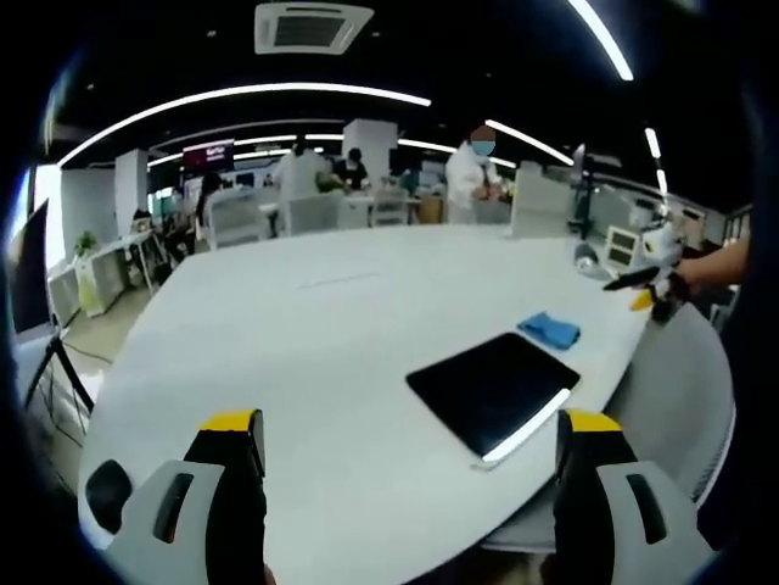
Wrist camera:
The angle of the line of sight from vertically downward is 66 deg.
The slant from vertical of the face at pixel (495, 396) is 90 deg.
